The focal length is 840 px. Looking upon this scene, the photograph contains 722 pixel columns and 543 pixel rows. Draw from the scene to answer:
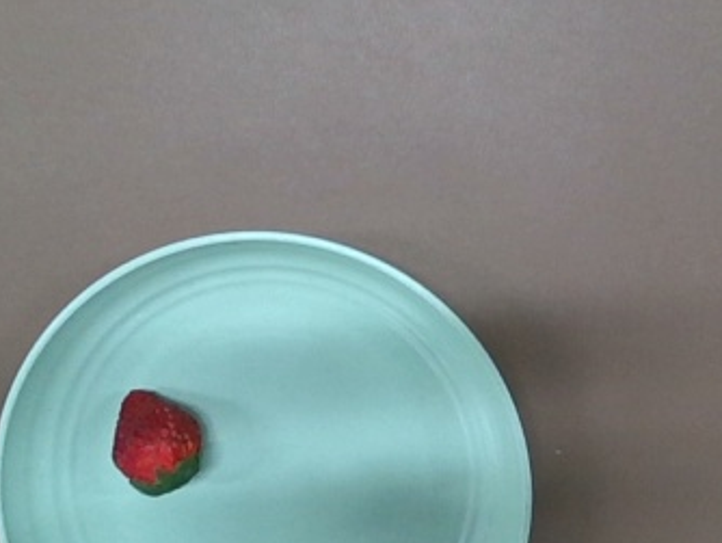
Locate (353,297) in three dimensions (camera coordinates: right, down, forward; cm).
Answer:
(-0.3, 1.0, 31.6)

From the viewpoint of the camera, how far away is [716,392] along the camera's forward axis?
31.7cm

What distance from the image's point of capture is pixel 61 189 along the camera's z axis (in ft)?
1.072

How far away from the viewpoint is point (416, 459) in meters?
0.323

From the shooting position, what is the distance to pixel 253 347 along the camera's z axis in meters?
0.323

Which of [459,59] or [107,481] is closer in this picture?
[459,59]

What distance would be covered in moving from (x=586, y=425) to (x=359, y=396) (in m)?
0.089

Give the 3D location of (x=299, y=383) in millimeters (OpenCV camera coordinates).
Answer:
(-23, 43, 324)

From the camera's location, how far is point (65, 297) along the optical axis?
13.04 inches

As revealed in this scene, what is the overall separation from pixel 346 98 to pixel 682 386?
0.169 m

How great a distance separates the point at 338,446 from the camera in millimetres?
325

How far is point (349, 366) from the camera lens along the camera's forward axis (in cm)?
32.2

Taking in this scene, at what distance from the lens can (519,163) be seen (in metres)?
0.313

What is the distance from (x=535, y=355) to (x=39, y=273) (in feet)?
0.637

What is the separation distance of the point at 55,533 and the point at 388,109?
0.207 m

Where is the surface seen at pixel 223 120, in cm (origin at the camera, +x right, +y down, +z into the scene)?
(-5.1, -5.7, 32.0)

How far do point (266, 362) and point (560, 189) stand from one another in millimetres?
130

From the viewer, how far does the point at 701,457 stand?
0.320 meters

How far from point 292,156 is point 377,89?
0.133ft
